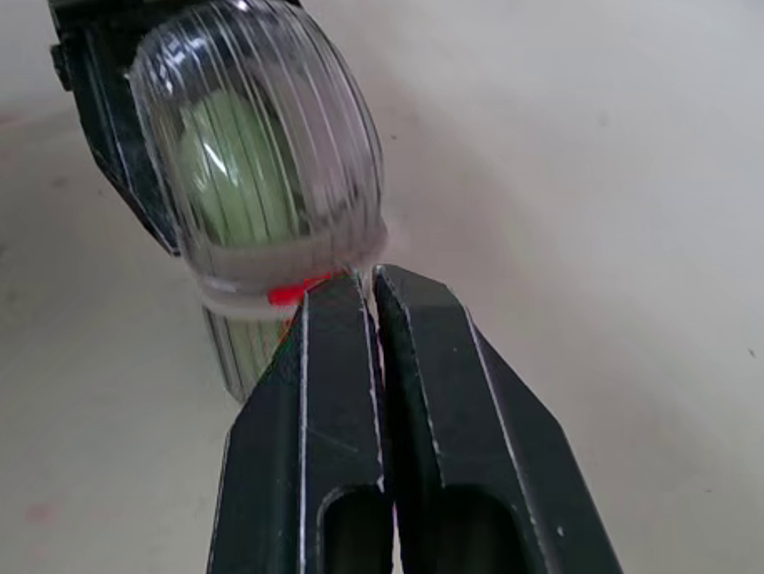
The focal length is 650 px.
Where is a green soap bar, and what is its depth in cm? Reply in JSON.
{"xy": [231, 159], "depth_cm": 13.3}
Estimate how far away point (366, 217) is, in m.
0.141
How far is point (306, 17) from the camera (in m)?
0.148
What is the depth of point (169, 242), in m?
0.158
